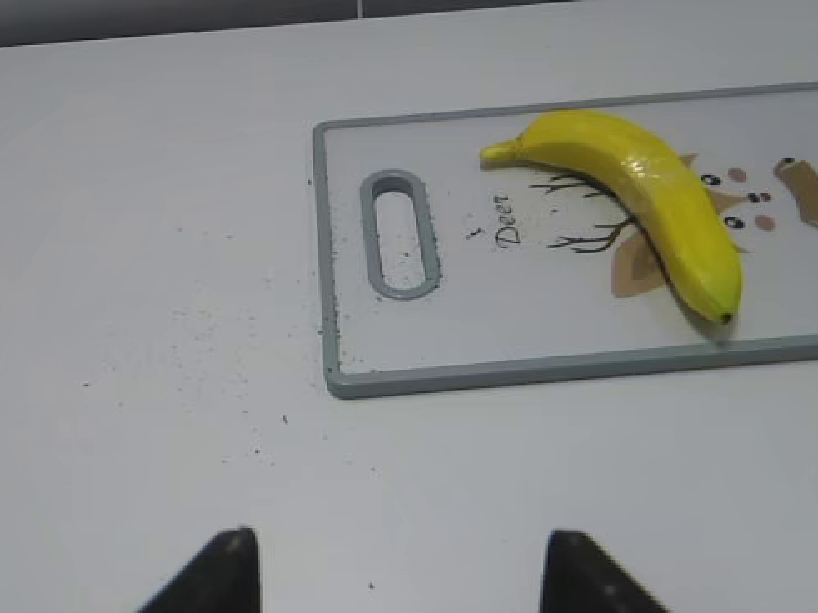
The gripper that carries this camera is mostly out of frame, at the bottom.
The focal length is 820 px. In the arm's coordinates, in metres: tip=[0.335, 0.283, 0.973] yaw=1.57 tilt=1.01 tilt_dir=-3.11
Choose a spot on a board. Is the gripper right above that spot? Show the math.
Board: at (350, 357)
Spot straight below the gripper: below the image
Offset right in the image: about -0.030 m
Offset up in the image: about 0.211 m
Image right, in the arm's axes = (cos(yaw), sin(yaw)) = (cos(1.57), sin(1.57)) = (0.001, 1.000)
Image up, in the arm's axes = (-sin(yaw), cos(yaw)) = (-1.000, 0.001)
Move = offset right * image right + offset up * image up = -0.030 * (0.001, 1.000) + 0.211 * (-1.000, 0.001) = (-0.211, -0.030) m
Target = tip + move = (0.335, 0.283) + (-0.211, -0.030) = (0.124, 0.253) m
Length of the move = sqrt((-0.211)^2 + (-0.030)^2) = 0.213 m
Lined up (within 0.02 m)? 0.213 >= 0.02, so no
